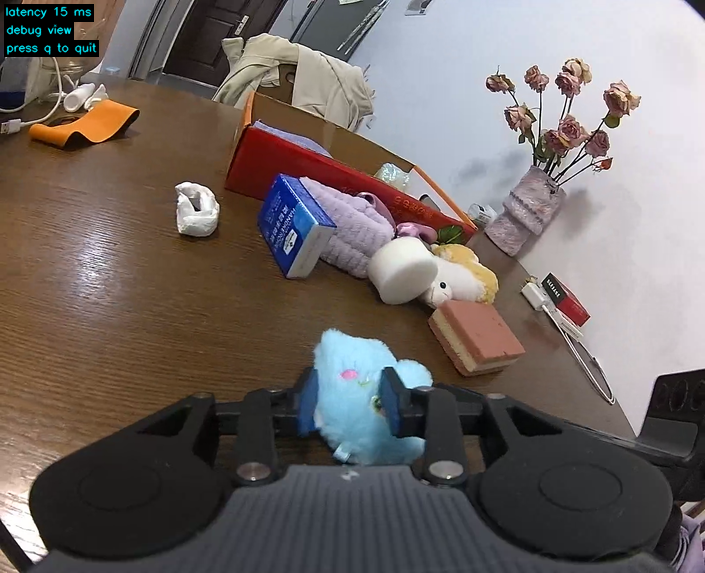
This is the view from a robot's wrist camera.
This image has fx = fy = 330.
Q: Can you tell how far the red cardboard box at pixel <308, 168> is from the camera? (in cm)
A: The red cardboard box at pixel <308, 168> is at a depth of 30.2 cm.
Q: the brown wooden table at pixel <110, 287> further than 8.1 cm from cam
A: Yes.
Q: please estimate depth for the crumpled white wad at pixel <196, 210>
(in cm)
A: From the lens, the crumpled white wad at pixel <196, 210> is about 23.3 cm away.
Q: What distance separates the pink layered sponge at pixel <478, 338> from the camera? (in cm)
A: The pink layered sponge at pixel <478, 338> sits 28.0 cm from the camera.
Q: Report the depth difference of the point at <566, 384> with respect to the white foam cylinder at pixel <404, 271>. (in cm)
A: The point at <566, 384> is more remote from the camera than the white foam cylinder at pixel <404, 271> by 13.6 cm.
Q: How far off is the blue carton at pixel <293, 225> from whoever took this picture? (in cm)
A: In camera coordinates, the blue carton at pixel <293, 225> has a depth of 24.0 cm.
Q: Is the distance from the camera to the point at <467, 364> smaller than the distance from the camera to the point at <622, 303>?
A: Yes.
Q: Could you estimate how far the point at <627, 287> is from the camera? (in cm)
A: The z-distance from the camera to the point at <627, 287> is 55.9 cm.
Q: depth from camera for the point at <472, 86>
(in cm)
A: Looking through the camera, the point at <472, 86> is about 110.9 cm away.
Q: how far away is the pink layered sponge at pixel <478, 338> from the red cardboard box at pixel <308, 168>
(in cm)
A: Taking depth into account, the red cardboard box at pixel <308, 168> and the pink layered sponge at pixel <478, 338> are 22.6 cm apart.
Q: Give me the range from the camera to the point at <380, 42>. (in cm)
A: The scene depth at the point at <380, 42> is 197.9 cm.
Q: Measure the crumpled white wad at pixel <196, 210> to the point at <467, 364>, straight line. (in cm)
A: A straight line from the crumpled white wad at pixel <196, 210> to the point at <467, 364> would be 26.0 cm long.
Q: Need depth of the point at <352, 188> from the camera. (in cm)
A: The scene depth at the point at <352, 188> is 32.8 cm.
